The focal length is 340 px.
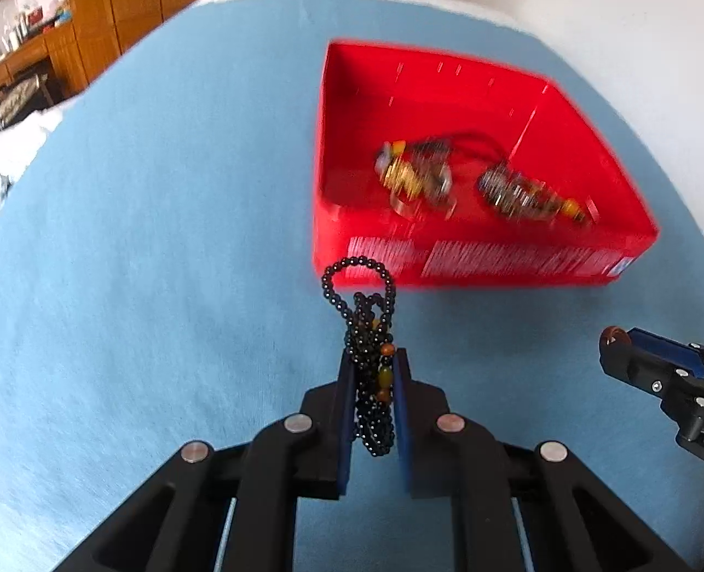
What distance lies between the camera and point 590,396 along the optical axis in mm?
161

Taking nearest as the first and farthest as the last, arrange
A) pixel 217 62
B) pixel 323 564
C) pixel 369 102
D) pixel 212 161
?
pixel 323 564, pixel 212 161, pixel 369 102, pixel 217 62

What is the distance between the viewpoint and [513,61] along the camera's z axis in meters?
0.42

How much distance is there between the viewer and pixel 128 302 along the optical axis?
6.73 inches

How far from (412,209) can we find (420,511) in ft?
0.58

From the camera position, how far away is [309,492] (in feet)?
0.21

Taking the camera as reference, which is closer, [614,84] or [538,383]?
[538,383]

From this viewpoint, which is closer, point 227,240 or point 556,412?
point 556,412

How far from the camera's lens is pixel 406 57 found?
0.25 m

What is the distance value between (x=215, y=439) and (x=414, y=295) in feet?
0.43

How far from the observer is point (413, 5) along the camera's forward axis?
0.55 metres

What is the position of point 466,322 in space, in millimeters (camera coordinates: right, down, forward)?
(65, 21, 182)

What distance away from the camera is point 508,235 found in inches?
5.66

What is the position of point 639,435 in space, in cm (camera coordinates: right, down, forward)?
(19.0, 10.3, 14.6)

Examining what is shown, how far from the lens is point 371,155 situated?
0.24 m

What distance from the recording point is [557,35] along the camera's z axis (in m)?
0.59

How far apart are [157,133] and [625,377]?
1.229 feet

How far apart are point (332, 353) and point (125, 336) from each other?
122mm

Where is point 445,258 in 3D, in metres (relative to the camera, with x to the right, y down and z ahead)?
(0.045, -0.014, 0.159)

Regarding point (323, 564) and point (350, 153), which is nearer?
point (323, 564)

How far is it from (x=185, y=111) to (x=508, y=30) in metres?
0.75

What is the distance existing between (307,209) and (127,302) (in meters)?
0.13

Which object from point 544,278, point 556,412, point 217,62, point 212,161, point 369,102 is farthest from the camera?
point 217,62
